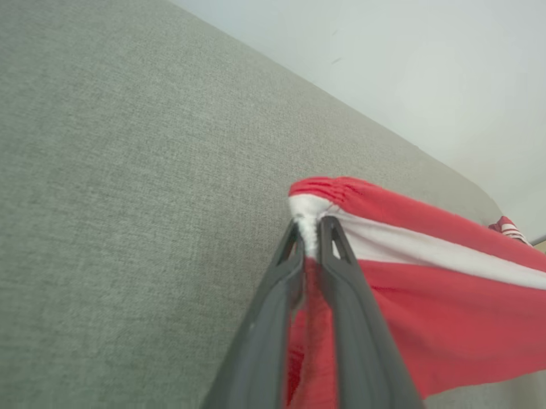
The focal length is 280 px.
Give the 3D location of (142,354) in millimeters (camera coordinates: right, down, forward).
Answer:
(-56, 65, 122)

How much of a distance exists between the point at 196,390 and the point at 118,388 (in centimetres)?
3.1

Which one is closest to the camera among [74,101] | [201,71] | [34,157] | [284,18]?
[34,157]

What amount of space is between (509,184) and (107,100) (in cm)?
106.3

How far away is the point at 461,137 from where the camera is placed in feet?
2.173

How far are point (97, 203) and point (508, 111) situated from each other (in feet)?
2.726

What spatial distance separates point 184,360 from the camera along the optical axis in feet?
0.417

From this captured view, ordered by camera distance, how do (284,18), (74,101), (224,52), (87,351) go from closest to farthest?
1. (87,351)
2. (74,101)
3. (224,52)
4. (284,18)

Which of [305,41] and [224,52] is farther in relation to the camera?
[305,41]

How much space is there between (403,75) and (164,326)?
618 mm

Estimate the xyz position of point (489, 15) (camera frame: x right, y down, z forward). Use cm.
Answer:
(39.5, -35.1, 45.5)

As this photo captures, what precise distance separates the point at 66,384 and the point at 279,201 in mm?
146

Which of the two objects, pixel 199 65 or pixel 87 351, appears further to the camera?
pixel 199 65

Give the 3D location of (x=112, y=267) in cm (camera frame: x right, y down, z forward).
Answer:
(-7.3, 2.9, 13.3)

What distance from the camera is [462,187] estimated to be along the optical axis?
480 millimetres

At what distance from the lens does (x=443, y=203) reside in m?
0.362

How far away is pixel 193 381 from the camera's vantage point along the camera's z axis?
4.91 inches

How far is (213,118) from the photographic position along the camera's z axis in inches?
8.61

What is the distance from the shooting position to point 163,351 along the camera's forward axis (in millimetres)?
125

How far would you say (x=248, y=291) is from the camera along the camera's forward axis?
0.157m

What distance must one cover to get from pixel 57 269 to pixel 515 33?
0.754 metres

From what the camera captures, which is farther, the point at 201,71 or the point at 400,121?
the point at 400,121

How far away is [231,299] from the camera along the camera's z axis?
0.150 metres
